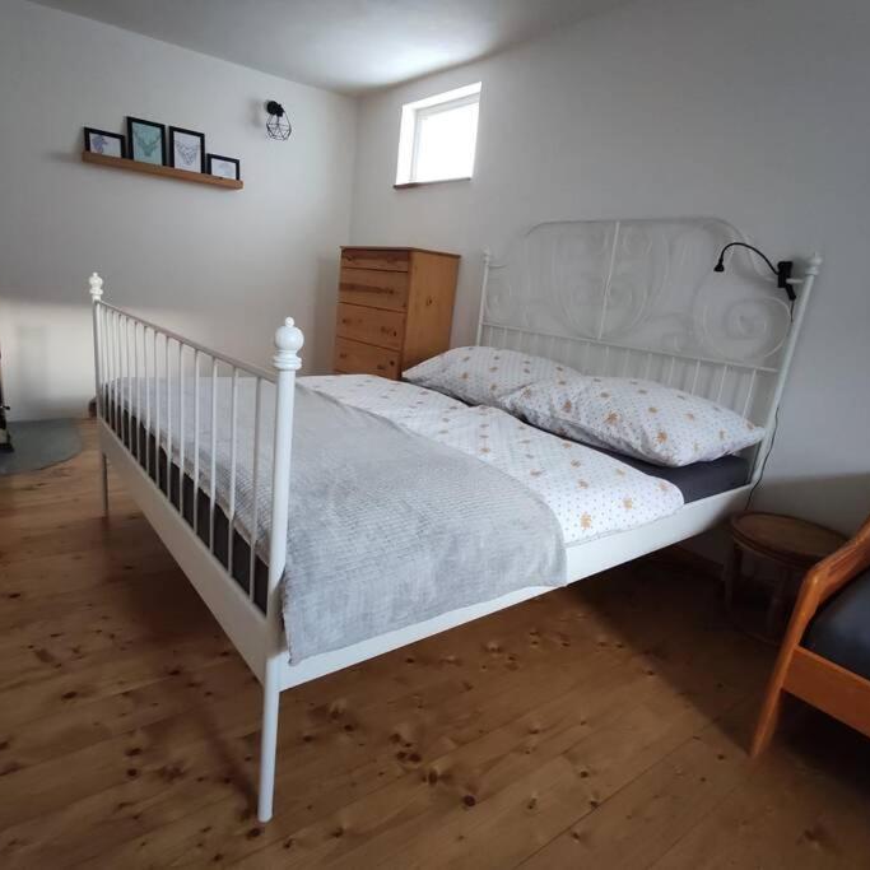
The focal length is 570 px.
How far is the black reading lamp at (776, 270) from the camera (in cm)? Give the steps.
Edge pixels: (716, 260), (797, 293)
Physical size ≈ 31.3 cm
Apparent size = √((797 - 716)² + (293 - 260)²) = 87 px
Distance from the camera = focal length · physical size / apparent size = 570 · 31.3 / 87 = 205.1 cm
